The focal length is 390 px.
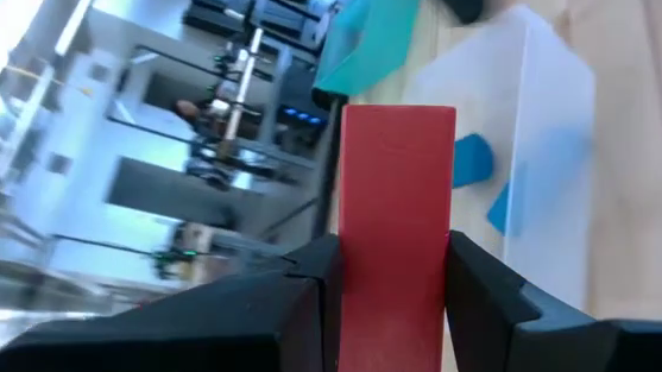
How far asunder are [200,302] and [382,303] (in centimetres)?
5.5

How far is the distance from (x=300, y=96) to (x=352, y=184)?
12.430 ft

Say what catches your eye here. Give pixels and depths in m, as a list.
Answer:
- red bar block (393, 208): 0.097 m

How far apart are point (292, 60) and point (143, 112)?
5.365ft

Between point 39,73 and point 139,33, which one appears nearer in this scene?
point 39,73

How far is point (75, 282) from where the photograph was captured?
3.53m

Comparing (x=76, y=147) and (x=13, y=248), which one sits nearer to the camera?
(x=13, y=248)

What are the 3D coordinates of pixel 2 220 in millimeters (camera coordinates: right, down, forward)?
(-2782, 294, 3406)

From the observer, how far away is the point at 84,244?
362.8cm

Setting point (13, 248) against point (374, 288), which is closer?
point (374, 288)

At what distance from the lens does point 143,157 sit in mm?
3980

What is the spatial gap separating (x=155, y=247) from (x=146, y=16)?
2.49 metres

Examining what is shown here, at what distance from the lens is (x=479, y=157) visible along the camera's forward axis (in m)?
0.28

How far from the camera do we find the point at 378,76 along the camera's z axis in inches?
21.06

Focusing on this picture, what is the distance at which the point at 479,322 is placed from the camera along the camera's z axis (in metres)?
0.07

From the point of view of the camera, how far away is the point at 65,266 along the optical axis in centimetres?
353.4

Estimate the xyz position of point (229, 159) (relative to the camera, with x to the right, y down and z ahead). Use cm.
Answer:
(-97.7, -25.4, 381.7)

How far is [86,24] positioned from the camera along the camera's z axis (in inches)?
157.67
